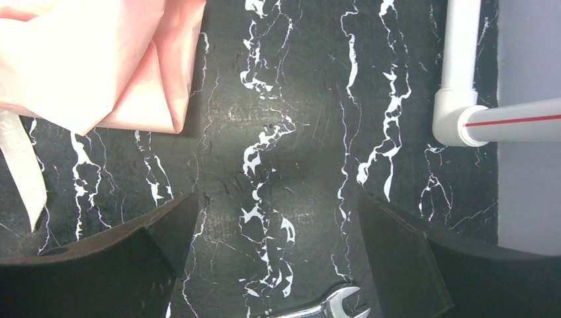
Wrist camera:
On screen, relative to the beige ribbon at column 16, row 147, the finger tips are lower.
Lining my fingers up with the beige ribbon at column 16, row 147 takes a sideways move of 0.227 m to the left.
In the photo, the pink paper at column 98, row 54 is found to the left of the gripper.
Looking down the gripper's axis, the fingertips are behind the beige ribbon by 0.090 m.
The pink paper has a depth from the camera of 0.183 m.
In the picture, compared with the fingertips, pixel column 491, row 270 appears lower.
